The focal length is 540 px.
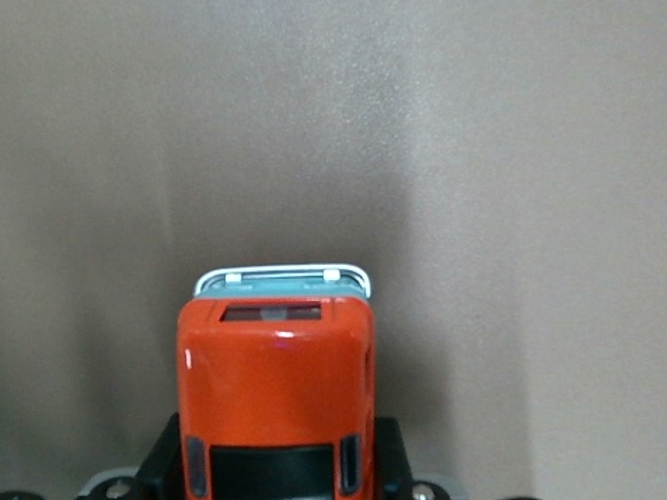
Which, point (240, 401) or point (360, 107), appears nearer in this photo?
point (240, 401)

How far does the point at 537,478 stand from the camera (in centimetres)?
18.3

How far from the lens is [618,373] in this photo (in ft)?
0.587

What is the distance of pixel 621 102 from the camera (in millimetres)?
167

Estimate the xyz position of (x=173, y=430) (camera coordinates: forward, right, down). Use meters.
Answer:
(0.145, -0.043, 0.049)

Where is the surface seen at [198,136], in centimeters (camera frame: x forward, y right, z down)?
(16.3, -4.1, -3.4)

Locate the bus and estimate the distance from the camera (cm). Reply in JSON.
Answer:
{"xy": [275, 436], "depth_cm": 11.7}

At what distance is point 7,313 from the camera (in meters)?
0.168

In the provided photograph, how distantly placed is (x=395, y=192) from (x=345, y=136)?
23mm

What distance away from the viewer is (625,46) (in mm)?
165

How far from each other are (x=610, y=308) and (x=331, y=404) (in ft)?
0.355

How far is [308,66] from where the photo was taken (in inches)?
6.38

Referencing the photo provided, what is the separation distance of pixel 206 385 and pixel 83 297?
75 millimetres

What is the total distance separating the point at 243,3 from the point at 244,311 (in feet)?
0.311

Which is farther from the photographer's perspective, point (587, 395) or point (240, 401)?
point (587, 395)

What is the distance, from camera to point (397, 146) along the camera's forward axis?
0.166 meters

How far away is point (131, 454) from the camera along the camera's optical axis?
6.90 inches
